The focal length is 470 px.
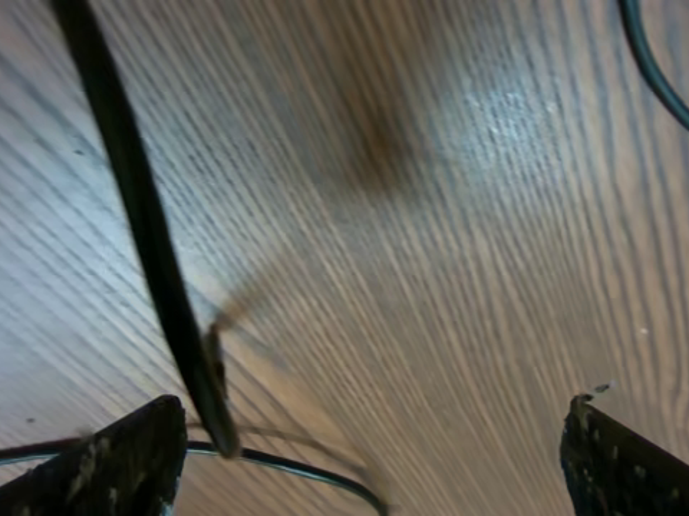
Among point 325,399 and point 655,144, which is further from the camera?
point 325,399

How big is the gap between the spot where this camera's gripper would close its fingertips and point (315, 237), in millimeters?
79

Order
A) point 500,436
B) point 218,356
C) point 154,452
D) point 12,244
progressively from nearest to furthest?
point 154,452 → point 12,244 → point 218,356 → point 500,436

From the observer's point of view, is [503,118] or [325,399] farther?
[325,399]

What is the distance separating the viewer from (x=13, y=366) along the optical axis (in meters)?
0.192

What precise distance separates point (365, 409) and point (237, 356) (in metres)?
0.061

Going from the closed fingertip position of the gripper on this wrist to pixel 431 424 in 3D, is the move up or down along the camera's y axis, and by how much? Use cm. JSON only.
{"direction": "down", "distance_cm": 4.3}

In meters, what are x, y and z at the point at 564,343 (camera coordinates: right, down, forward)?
(0.091, 0.035, 0.186)

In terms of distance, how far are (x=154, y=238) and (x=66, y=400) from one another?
17.0 centimetres

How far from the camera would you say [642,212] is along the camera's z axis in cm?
15.5

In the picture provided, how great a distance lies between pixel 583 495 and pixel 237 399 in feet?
0.491

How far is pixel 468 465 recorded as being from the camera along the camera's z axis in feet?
0.744

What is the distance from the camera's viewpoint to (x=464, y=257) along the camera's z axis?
16.5 centimetres

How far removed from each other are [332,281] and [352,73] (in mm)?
72

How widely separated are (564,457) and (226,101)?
0.126 meters

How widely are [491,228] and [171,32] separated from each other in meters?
0.114

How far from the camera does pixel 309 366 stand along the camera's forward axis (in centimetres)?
19.2

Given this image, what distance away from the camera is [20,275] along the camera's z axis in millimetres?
170

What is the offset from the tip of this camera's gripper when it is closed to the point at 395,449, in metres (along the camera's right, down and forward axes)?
(0.018, 0.057, 0.125)

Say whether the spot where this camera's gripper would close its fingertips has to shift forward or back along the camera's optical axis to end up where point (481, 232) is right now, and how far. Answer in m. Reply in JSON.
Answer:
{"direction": "forward", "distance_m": 0.065}

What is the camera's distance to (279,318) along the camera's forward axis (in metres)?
0.180

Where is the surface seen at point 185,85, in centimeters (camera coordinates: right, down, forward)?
(-4.5, -4.9, 13.6)

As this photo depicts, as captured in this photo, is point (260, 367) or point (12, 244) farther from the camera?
point (260, 367)

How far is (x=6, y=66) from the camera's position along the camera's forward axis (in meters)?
0.134

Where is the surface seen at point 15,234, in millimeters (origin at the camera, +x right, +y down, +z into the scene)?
(-109, -8, 162)

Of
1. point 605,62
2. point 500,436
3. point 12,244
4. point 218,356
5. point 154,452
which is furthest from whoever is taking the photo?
point 500,436

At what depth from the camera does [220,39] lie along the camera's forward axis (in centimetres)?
13.0
